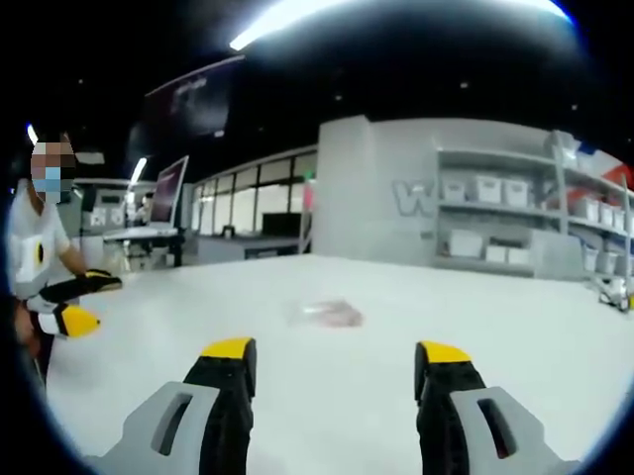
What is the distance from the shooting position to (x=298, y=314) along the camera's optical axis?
0.358 metres

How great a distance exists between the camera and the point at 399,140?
8.307 feet

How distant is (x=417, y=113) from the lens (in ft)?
7.577

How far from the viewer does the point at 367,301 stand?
46.6cm

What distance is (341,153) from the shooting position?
277.2cm

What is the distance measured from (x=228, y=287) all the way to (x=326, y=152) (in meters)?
2.808

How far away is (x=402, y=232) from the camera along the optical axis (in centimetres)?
126.9

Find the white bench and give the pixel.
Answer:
(496,326)

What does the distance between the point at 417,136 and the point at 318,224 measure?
1.889 meters

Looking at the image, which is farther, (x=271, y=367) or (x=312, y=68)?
(x=312, y=68)

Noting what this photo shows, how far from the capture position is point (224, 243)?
2218mm

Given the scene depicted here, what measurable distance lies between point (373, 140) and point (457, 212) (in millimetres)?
1521

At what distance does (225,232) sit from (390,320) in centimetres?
247.2

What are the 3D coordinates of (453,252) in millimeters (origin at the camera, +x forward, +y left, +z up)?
(1982, -1310, -64)

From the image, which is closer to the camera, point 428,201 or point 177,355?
point 177,355

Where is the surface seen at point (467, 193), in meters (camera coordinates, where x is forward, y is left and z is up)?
(1.854, -1.454, 0.571)

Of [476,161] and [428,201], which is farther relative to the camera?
[428,201]

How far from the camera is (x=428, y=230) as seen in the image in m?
2.463
